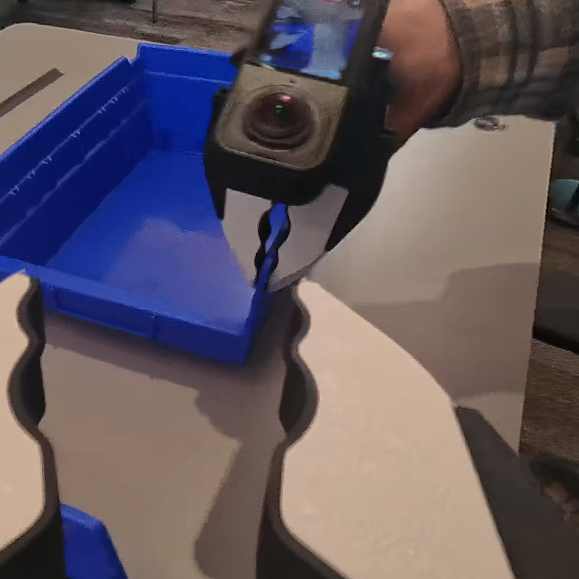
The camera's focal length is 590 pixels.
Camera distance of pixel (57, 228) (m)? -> 0.473
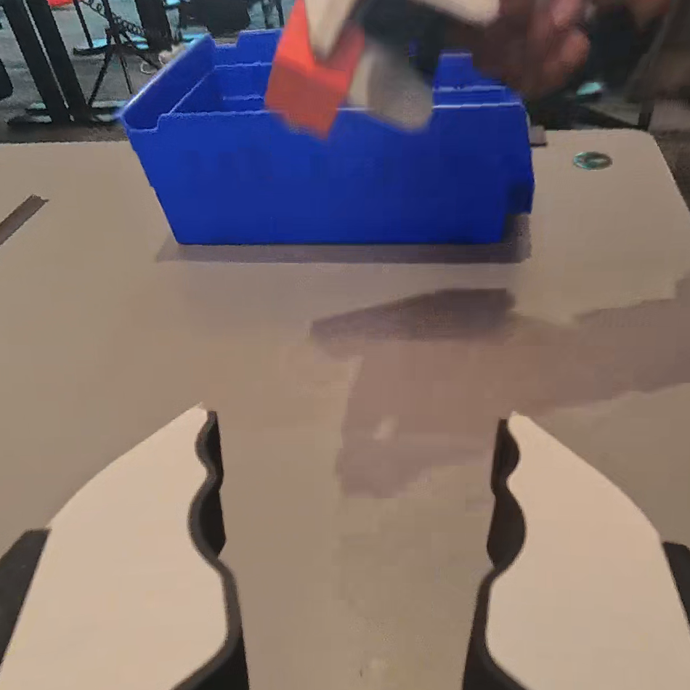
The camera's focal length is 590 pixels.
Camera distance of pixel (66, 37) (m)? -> 4.478
